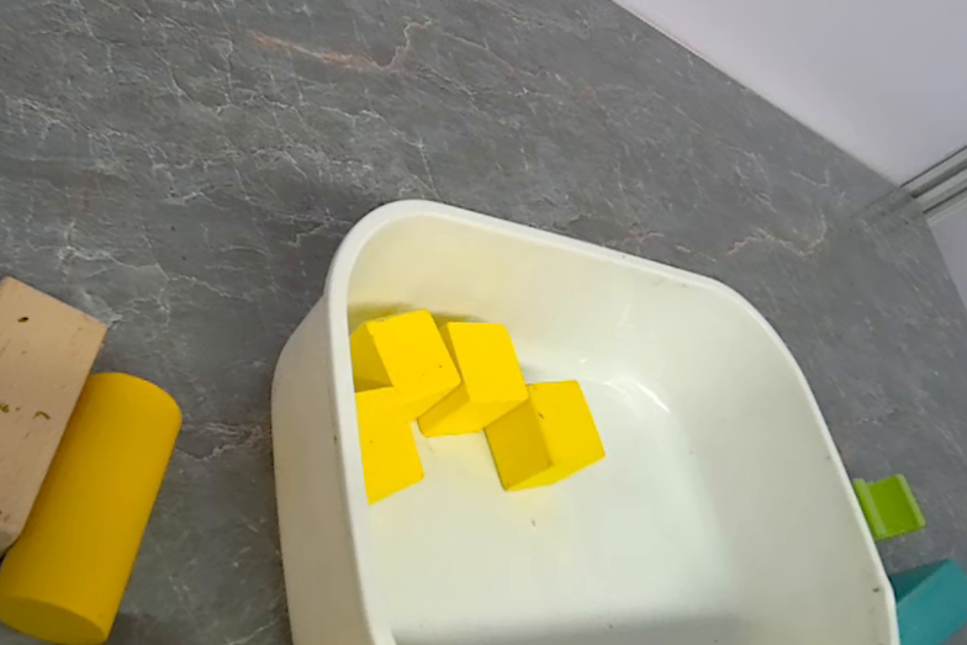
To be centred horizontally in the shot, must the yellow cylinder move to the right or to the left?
right
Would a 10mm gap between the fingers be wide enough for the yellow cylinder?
no
